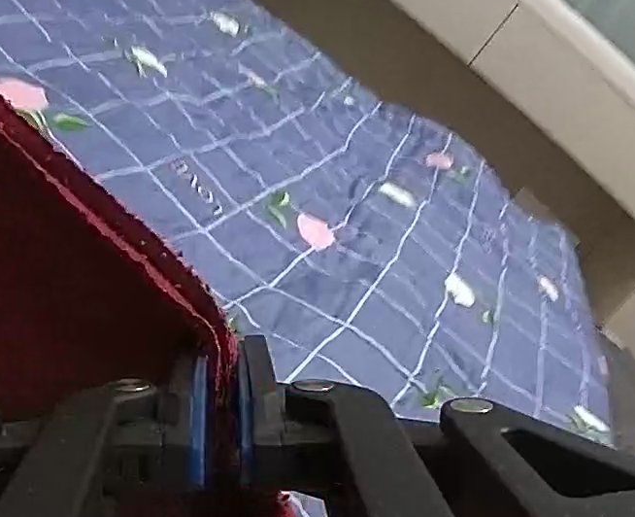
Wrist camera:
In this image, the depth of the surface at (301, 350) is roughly 51 centimetres.
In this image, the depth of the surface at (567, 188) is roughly 172 centimetres.
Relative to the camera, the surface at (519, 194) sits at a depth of 176 centimetres.
